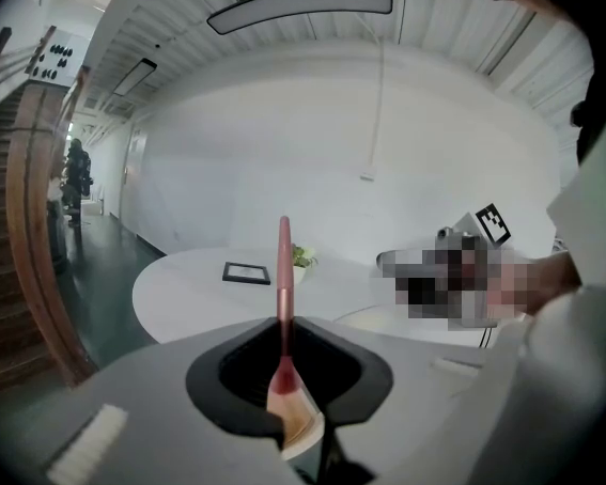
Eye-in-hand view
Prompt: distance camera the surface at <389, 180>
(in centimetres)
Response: 96.9 cm from the camera.

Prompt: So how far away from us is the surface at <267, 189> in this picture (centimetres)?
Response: 119.8 cm, roughly.

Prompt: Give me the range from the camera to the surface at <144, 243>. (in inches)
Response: I'd say 72.7 in.

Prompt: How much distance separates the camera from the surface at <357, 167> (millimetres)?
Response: Its depth is about 1010 mm.

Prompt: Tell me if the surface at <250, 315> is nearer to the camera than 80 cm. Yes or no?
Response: yes

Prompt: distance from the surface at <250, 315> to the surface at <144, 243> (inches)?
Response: It's about 109.4 in.

